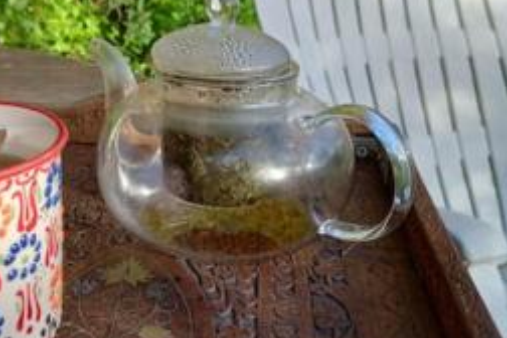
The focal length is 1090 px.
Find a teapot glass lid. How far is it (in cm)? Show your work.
Pixel: (222, 47)
Edge pixels: (155, 45), (288, 53)
Apparent size = sqrt((288 - 155)**2 + (53 - 45)**2) = 133 px
Real size ~ 6.8 cm
Depth = focal length * real size / apparent size = 1090 * 6.8 / 133 = 55.7 cm
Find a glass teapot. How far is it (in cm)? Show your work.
Pixel: (232, 147)
Edge pixels: (107, 103), (409, 204)
Apparent size = sqrt((409 - 107)**2 + (204 - 103)**2) = 318 px
Real size ~ 16.0 cm
Depth = focal length * real size / apparent size = 1090 * 16.0 / 318 = 54.8 cm
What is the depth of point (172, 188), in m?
0.56
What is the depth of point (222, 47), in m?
0.55
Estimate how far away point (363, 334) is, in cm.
48.3
